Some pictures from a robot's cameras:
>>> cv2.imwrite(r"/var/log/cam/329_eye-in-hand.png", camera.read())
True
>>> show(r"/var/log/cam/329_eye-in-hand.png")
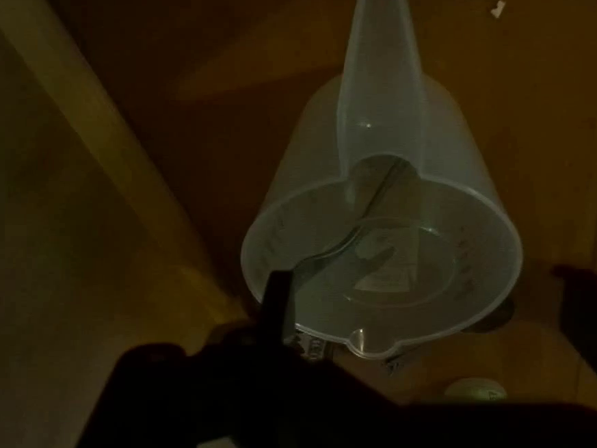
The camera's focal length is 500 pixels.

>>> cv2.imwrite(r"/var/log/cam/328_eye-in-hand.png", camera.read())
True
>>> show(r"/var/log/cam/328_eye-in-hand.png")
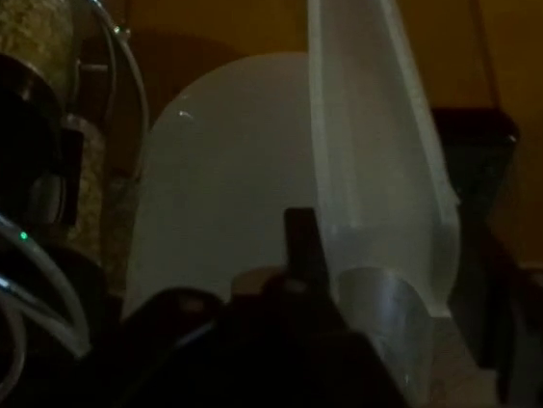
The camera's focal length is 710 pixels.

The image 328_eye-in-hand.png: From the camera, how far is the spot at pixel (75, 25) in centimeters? 22.8 cm
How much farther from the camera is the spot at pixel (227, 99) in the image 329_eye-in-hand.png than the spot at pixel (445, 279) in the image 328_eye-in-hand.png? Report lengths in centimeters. 15.8 cm
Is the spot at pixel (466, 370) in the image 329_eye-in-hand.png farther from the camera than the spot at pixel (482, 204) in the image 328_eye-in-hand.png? yes
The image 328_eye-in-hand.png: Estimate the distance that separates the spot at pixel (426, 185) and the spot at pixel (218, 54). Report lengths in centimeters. 15.1 cm
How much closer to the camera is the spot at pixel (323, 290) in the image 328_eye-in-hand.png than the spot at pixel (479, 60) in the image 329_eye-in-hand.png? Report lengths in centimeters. 15.3 cm
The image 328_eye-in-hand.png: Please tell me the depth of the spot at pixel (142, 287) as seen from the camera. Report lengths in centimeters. 20.7 cm
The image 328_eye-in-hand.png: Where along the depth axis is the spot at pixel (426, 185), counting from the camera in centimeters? 16.6 cm
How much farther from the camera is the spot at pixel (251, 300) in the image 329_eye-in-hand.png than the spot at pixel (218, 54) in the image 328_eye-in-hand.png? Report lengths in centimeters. 17.1 cm
